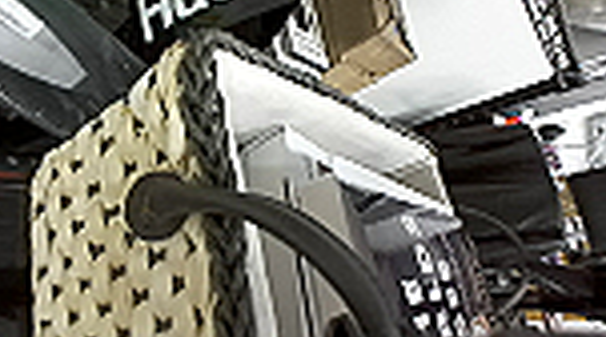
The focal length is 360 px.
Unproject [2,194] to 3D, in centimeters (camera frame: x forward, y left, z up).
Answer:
(78.3, 67.7, -5.9)

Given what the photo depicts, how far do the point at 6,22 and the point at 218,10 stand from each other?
20.8 centimetres

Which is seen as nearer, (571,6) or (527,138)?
(571,6)

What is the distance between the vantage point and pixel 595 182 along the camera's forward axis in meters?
1.696

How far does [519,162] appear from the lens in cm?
134.1

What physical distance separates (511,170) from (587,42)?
1010mm

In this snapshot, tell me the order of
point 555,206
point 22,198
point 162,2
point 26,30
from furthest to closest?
point 555,206 > point 22,198 > point 162,2 > point 26,30

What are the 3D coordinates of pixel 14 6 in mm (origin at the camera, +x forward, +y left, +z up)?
(343, 280, 158)

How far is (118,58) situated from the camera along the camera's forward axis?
1.361 feet

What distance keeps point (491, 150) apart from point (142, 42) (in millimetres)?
1340

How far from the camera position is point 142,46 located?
44.8cm

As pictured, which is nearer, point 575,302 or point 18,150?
point 575,302

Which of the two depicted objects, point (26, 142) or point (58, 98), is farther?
point (26, 142)

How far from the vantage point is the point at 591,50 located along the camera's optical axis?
0.446 metres

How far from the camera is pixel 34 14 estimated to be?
359 millimetres

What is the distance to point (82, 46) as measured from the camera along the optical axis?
391mm

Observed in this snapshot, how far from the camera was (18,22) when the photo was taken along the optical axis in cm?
34.5

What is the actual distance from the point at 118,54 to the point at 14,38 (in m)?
0.098

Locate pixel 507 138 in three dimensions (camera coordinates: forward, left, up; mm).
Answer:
(1380, -771, 113)

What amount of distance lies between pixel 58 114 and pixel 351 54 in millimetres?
441

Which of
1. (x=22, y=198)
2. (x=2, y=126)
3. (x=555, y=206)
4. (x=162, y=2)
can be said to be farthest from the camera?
(x=555, y=206)

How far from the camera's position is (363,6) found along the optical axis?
60.0 cm

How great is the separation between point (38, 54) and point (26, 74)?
29mm
